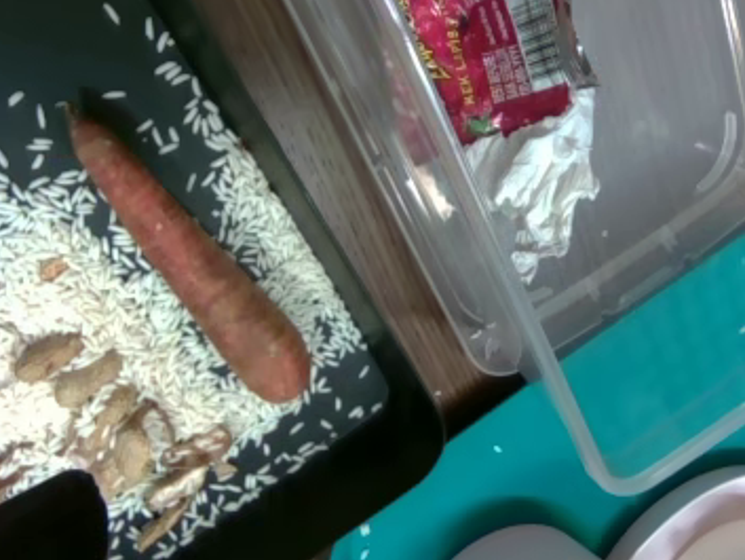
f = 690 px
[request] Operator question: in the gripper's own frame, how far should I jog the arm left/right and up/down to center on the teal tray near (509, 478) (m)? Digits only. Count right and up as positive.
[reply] 0.039, -0.183
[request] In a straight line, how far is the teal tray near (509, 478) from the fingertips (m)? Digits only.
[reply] 0.274
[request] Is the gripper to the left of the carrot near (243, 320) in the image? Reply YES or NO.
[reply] NO
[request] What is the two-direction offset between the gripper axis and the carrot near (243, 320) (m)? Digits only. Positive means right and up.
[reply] -0.068, -0.052
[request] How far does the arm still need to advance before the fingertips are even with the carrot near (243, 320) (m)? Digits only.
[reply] 0.140
